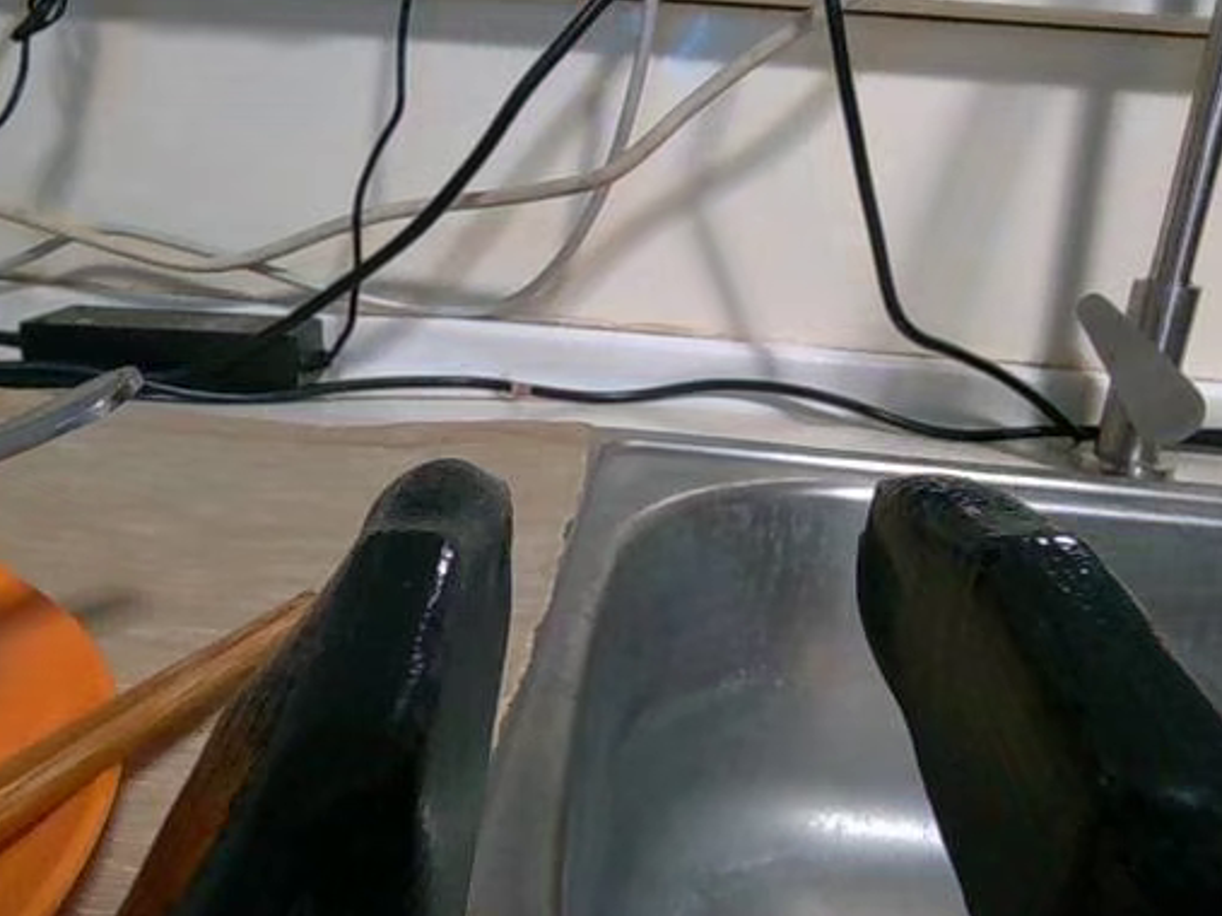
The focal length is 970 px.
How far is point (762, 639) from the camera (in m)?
0.40
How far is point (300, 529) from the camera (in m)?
0.31
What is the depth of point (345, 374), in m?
0.49
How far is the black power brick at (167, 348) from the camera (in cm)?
45.9
